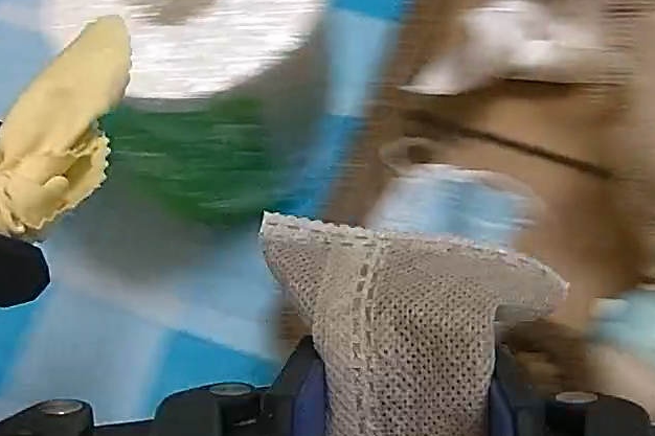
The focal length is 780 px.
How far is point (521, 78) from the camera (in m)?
0.333
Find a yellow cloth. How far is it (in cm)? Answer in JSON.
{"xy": [45, 163], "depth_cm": 15.3}
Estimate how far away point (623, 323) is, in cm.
25.5
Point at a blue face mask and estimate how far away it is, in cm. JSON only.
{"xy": [434, 201], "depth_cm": 27.5}
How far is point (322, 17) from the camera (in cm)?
25.6
